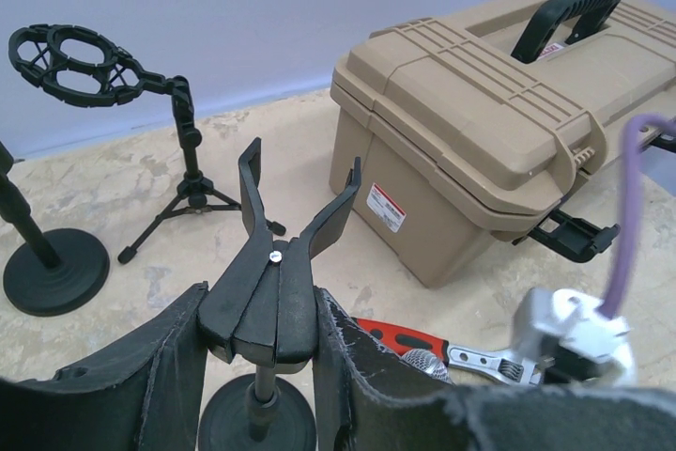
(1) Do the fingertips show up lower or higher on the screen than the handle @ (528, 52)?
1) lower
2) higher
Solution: 1
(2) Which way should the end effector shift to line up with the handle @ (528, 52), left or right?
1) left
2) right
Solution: 2
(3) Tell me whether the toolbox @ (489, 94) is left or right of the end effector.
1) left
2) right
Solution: 2
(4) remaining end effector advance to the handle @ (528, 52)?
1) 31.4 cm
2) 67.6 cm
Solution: 1
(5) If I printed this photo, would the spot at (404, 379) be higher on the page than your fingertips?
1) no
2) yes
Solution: 1
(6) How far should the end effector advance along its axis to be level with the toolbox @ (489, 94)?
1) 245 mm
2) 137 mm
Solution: 1
